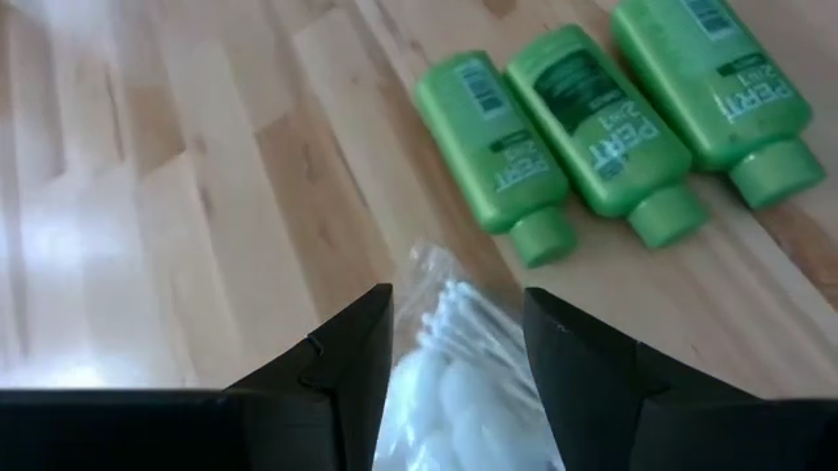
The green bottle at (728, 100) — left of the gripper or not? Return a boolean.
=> False
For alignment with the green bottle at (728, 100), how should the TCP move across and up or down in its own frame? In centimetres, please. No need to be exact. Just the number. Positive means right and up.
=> (9, 5)
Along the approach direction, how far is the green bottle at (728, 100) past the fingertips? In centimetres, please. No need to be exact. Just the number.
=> 6
